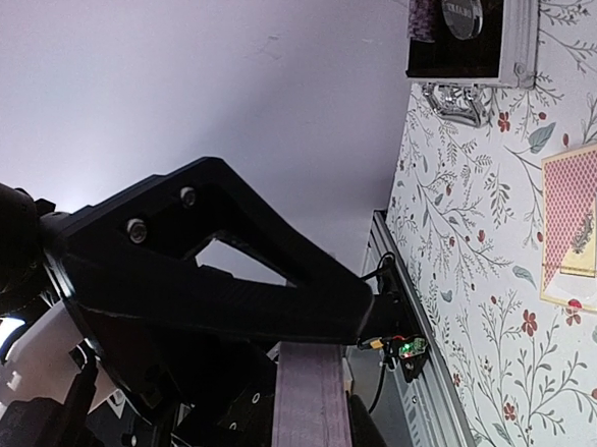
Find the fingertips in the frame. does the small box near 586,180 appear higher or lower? higher
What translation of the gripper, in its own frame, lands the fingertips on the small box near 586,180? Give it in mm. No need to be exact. right by 152 millimeters, up by 51 millimeters, forward by 81 millimeters
